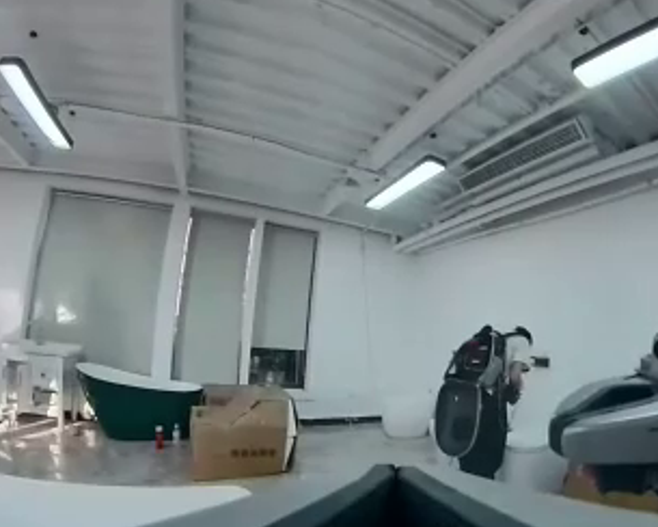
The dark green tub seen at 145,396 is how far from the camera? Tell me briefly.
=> The camera is separated from the dark green tub seen at 145,396 by 2.891 metres.
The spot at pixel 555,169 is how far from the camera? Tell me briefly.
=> The camera is separated from the spot at pixel 555,169 by 2.309 metres.
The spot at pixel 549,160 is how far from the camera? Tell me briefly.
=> The camera is separated from the spot at pixel 549,160 by 2.298 metres.
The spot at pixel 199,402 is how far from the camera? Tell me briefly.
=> The camera is separated from the spot at pixel 199,402 by 3.134 metres.
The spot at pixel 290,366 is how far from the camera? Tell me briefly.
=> The camera is separated from the spot at pixel 290,366 by 4.271 metres.
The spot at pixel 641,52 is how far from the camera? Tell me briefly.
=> The camera is separated from the spot at pixel 641,52 by 0.997 metres.
